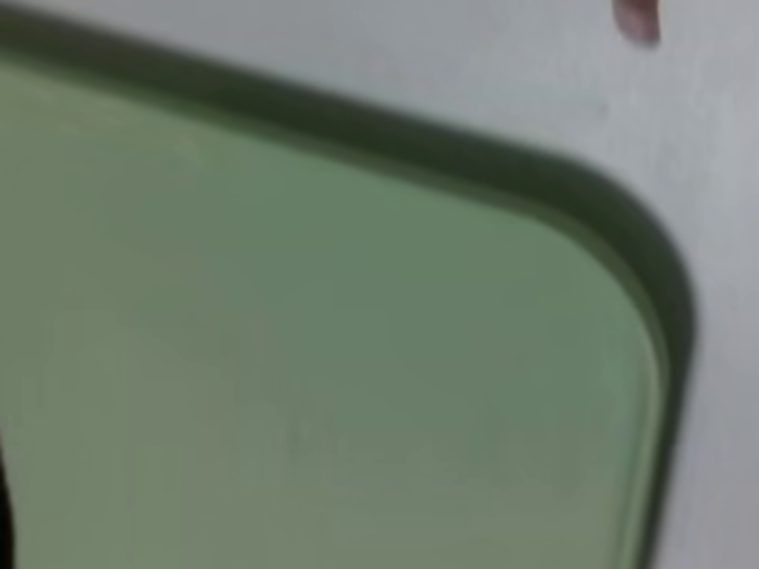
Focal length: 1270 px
Q: how far are the fingertips from the tray seen at <216, 350>? Tell me briefly.
That's about 0.204 meters.
